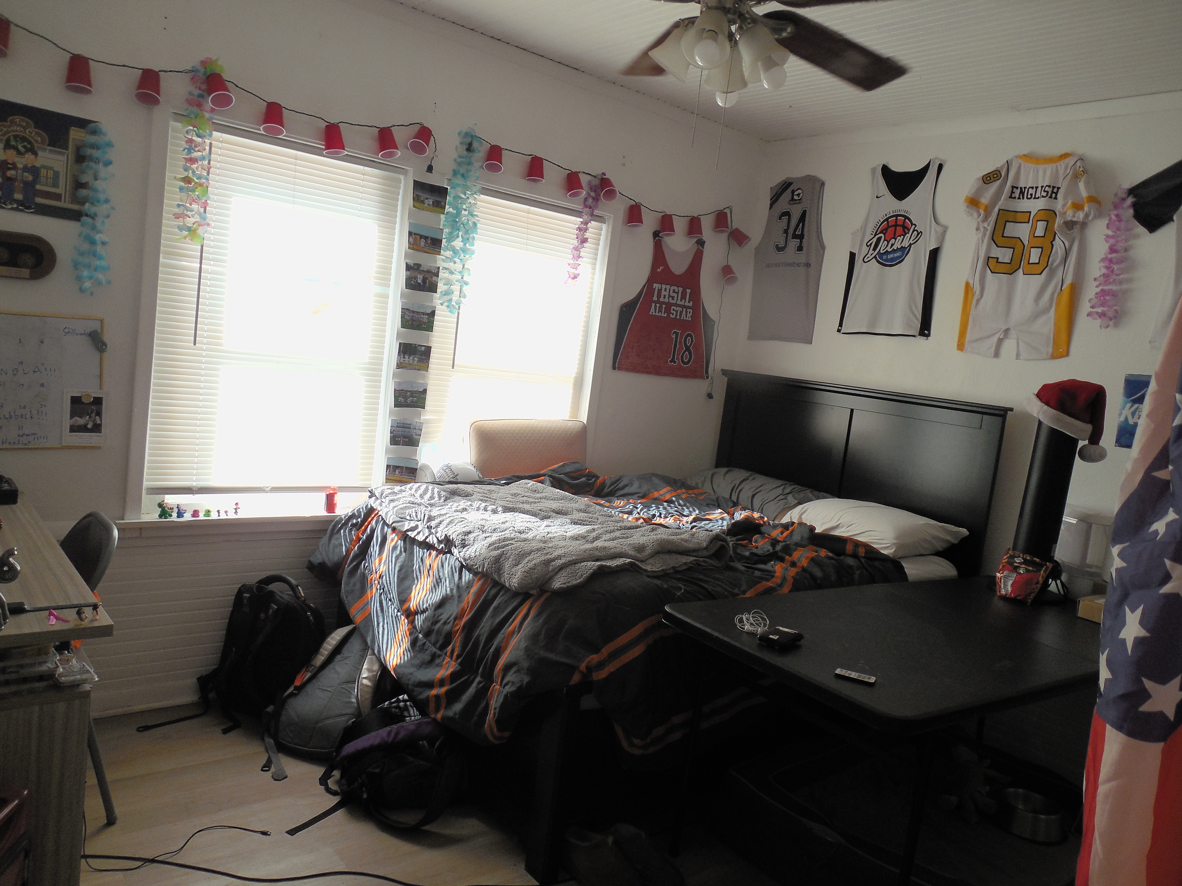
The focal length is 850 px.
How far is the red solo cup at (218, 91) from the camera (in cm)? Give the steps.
Edge pixels: (209, 73), (227, 108)
Actual size ≈ 13.2 cm
Size in pixels = √((227 - 209)² + (108 - 73)²) = 39 px
Distance = focal length × actual size / size in pixels = 850 × 13.2 / 39 = 287.7 cm
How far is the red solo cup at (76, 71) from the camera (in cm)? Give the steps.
Edge pixels: (78, 54), (78, 92)
Actual size ≈ 11.2 cm
Size in pixels = 92 - 54 = 38 px
Distance = focal length × actual size / size in pixels = 850 × 11.2 / 38 = 250.5 cm
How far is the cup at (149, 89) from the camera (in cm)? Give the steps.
Edge pixels: (147, 68), (147, 105)
Actual size ≈ 11.6 cm
Size in pixels = 105 - 68 = 37 px
Distance = focal length × actual size / size in pixels = 850 × 11.6 / 37 = 266.5 cm
